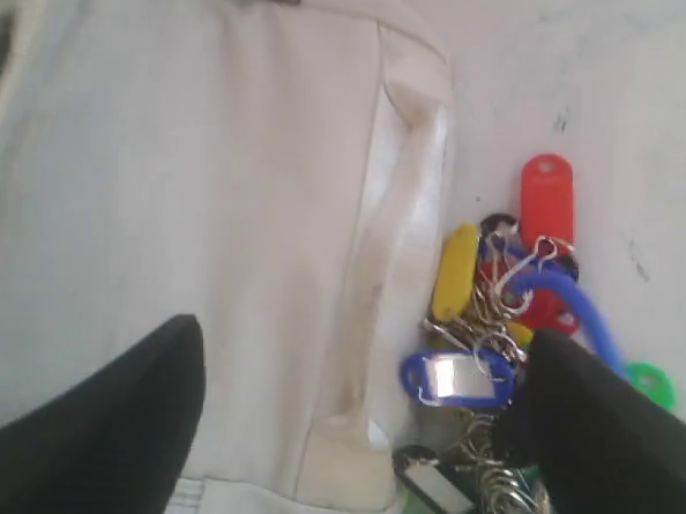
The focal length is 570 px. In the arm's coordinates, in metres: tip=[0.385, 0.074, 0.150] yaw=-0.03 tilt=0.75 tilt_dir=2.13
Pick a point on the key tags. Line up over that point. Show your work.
Key tags: at (497, 306)
Going straight down, the gripper lands at: (489, 362)
Error right in the picture ~ 0.001 m
Error up in the picture ~ 0.021 m
Picture right, in the arm's axes = (cos(yaw), sin(yaw)) = (cos(-0.03), sin(-0.03)) = (1.000, -0.030)
Picture up, in the arm's axes = (-sin(yaw), cos(yaw)) = (0.030, 1.000)
Move = error right * picture right + error up * picture up = 0.001 * (1.000, -0.030) + 0.021 * (0.030, 1.000) = (0.002, 0.021) m
New position = tip + move = (0.385, 0.074) + (0.002, 0.021) = (0.387, 0.095) m
Distance to move = sqrt(0.002**2 + 0.021**2) = 0.021 m
Lined up before moving (within 0.02 m)? 0.021 >= 0.02, so no
